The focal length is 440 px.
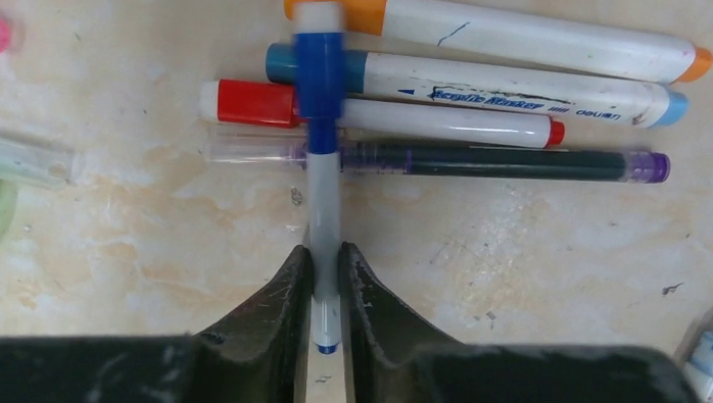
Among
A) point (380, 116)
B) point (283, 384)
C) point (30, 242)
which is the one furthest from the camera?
point (30, 242)

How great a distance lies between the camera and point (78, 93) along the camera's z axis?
0.15 metres

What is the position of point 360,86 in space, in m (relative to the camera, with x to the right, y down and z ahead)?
(0.001, -0.035, 0.132)

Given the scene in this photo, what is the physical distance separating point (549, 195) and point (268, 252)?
0.313 feet

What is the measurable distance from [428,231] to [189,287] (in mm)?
88

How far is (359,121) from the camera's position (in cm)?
13.5

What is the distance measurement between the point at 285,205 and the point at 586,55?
10.2cm

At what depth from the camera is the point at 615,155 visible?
0.14m

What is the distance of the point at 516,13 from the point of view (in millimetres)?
128

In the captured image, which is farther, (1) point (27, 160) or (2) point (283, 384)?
(1) point (27, 160)

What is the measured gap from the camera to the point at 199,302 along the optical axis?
159 mm

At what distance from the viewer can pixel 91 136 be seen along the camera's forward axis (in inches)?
5.87

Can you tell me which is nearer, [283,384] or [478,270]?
[283,384]

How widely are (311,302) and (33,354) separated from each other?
0.10 metres

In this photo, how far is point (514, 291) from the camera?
151 millimetres

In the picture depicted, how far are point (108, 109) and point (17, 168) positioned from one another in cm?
3.7

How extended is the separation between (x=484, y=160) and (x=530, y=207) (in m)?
0.02

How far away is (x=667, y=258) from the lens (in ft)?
0.48

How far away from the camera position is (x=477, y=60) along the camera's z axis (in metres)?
0.14

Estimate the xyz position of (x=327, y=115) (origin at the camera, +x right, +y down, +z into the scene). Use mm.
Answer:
(-8, -24, 122)

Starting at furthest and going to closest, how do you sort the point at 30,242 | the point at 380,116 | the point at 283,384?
1. the point at 30,242
2. the point at 380,116
3. the point at 283,384

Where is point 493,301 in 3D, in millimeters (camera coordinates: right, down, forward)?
(46, 34, 152)
